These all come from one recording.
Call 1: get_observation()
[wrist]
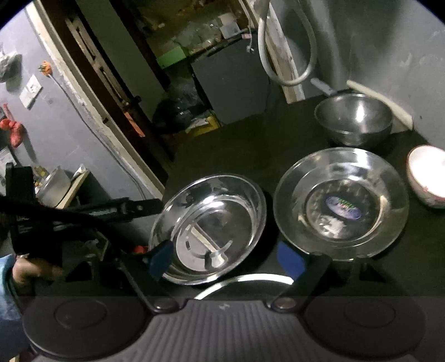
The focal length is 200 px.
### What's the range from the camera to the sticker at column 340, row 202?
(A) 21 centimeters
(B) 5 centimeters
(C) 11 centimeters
(A) 21 centimeters

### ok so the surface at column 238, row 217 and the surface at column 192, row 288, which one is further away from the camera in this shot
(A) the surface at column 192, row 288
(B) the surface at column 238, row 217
(B) the surface at column 238, row 217

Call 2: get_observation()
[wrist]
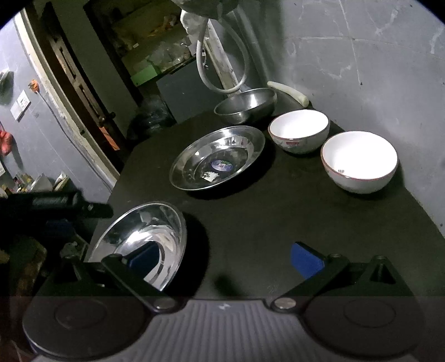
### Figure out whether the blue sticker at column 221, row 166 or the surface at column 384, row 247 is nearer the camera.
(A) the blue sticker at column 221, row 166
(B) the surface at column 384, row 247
(B) the surface at column 384, row 247

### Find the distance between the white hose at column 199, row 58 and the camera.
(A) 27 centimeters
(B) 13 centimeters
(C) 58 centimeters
(C) 58 centimeters

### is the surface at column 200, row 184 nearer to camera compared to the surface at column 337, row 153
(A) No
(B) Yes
(A) No

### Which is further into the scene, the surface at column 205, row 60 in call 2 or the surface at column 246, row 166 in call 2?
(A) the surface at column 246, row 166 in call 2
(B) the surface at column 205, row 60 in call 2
(B) the surface at column 205, row 60 in call 2

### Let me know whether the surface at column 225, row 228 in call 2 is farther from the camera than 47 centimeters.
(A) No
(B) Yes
(A) No

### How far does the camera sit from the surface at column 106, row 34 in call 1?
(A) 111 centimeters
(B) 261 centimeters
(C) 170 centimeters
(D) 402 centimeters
(A) 111 centimeters

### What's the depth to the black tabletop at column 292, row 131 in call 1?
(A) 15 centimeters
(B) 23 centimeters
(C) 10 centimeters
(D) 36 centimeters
(D) 36 centimeters

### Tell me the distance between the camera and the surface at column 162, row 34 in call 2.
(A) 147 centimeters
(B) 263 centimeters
(A) 147 centimeters

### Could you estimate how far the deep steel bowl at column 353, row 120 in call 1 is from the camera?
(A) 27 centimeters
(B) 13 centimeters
(A) 27 centimeters

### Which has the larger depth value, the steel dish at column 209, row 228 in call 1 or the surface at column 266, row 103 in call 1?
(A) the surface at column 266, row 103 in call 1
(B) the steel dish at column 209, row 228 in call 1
(A) the surface at column 266, row 103 in call 1

